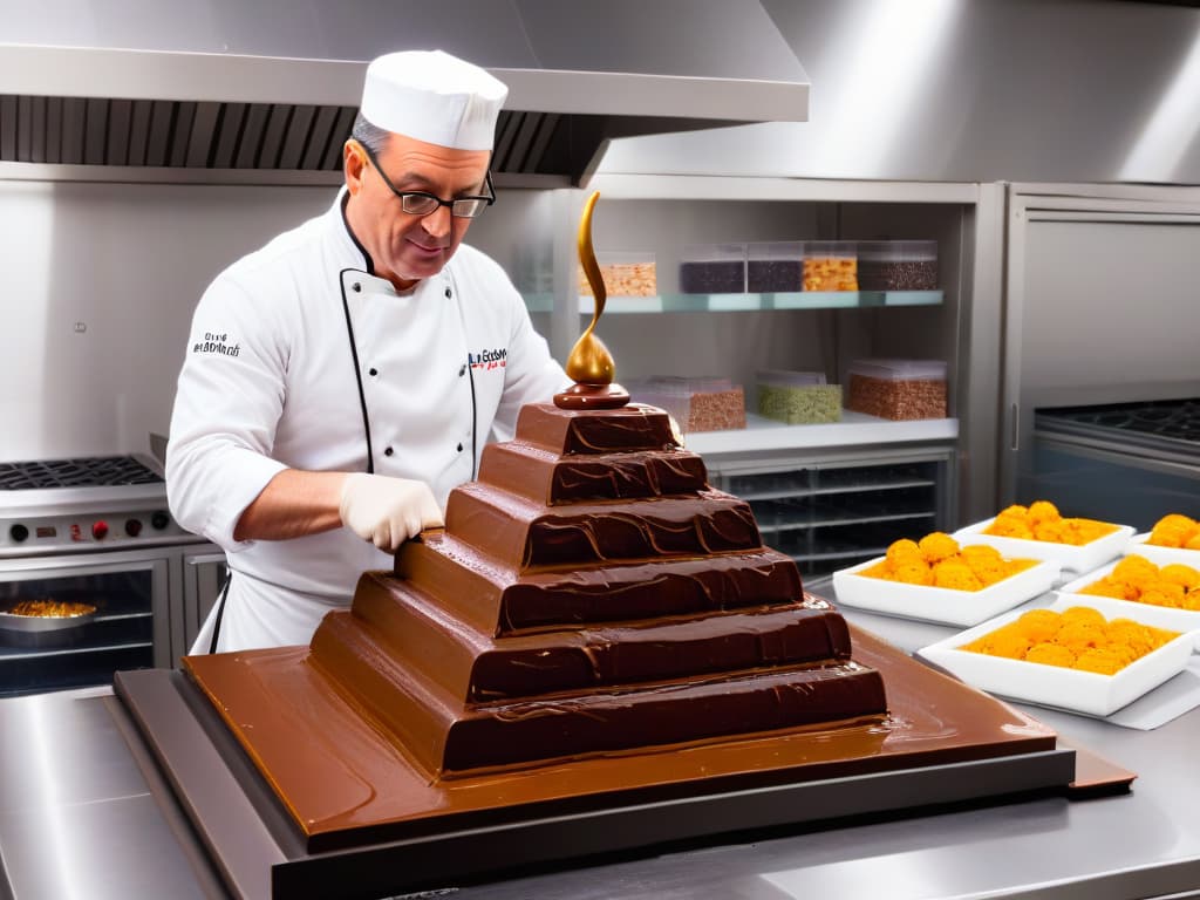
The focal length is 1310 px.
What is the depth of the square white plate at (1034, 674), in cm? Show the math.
Opposite edges: (918, 653), (1199, 634)
Physical size ≈ 36.0 cm
Size in pixels = √((1199 - 918)² + (653 - 634)²) = 282 px
Depth = focal length × physical size / size in pixels = 1310 × 36.0 / 282 = 167.2 cm
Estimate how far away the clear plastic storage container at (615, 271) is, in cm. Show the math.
Opposite edges: (577, 273), (656, 275)
Physical size ≈ 22.3 cm
Size in pixels = √((656 - 577)² + (275 - 273)²) = 79 px
Depth = focal length × physical size / size in pixels = 1310 × 22.3 / 79 = 369.8 cm
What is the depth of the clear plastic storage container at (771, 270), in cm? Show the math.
Opposite edges: (746, 267), (803, 267)
Physical size ≈ 16.8 cm
Size in pixels = 803 - 746 = 57 px
Depth = focal length × physical size / size in pixels = 1310 × 16.8 / 57 = 386.1 cm
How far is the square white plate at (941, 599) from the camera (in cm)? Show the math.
Opposite edges: (832, 582), (1053, 586)
Physical size ≈ 34.8 cm
Size in pixels = √((1053 - 832)² + (586 - 582)²) = 221 px
Depth = focal length × physical size / size in pixels = 1310 × 34.8 / 221 = 206.3 cm
